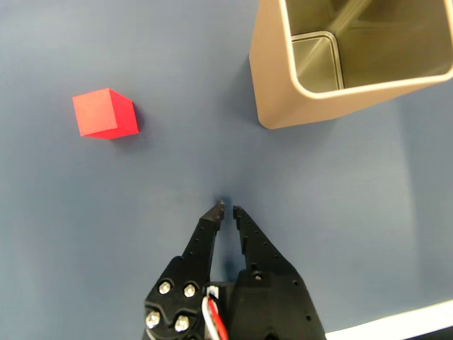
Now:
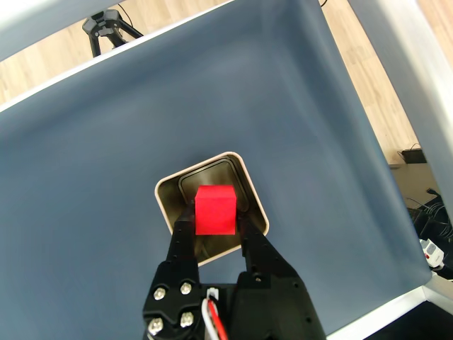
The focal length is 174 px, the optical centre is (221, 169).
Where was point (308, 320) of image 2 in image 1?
on the gripper
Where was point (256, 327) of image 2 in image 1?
on the gripper
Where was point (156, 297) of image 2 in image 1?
on the gripper
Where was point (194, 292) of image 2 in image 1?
on the gripper
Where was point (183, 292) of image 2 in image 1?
on the gripper
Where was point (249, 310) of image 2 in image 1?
on the gripper
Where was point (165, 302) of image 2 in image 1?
on the gripper
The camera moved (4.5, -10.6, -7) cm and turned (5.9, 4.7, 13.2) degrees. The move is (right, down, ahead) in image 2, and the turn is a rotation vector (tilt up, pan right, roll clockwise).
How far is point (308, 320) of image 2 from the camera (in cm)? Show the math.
Same point in image 1: it moves with the camera, so can't triangulate
Depth by eye ≈ 6.6 cm
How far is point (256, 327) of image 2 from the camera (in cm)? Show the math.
Same point in image 1: it moves with the camera, so can't triangulate
Depth by eye ≈ 6.2 cm
